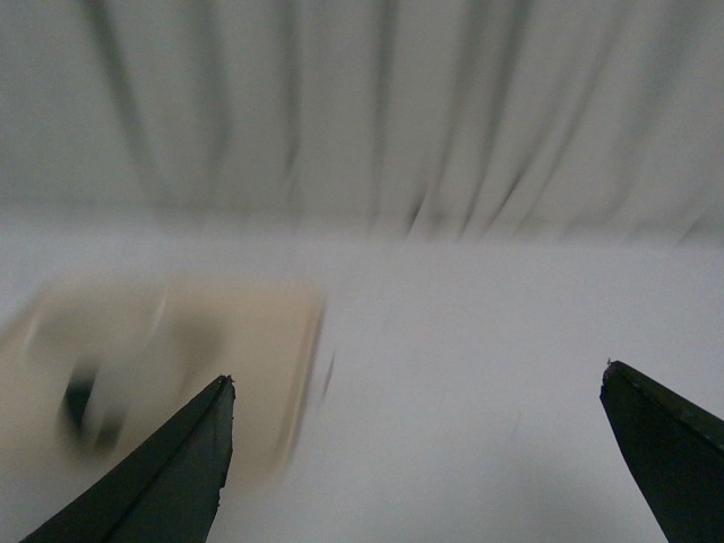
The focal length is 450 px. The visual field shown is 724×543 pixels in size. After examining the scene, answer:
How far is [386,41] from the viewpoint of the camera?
426 mm

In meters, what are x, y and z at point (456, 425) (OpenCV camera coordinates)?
(0.079, 0.125, 0.377)

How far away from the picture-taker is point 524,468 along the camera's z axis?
0.345 m

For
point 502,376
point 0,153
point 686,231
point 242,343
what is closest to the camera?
point 502,376

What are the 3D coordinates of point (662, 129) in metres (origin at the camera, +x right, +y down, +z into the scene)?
(0.327, -0.161, 0.487)

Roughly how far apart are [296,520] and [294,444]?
0.060 metres

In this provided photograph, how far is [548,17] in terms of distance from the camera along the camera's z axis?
1.340ft

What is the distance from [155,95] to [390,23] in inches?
9.83

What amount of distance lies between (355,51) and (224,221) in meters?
0.269

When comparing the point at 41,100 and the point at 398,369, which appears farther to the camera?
the point at 41,100

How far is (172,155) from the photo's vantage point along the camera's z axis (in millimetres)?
512

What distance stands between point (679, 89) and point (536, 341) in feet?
0.977

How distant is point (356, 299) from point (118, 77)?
1.127ft

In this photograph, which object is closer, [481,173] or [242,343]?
[242,343]

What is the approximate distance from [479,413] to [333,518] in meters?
0.150

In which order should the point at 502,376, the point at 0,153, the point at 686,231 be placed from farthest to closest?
the point at 686,231 > the point at 0,153 > the point at 502,376

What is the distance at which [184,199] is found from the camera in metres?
0.556

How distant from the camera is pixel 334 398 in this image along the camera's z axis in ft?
1.307

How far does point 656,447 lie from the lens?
3.23 inches

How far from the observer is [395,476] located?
1.119 feet

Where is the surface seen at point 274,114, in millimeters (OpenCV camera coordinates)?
(-93, -172, 476)

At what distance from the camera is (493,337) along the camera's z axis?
1.517 ft
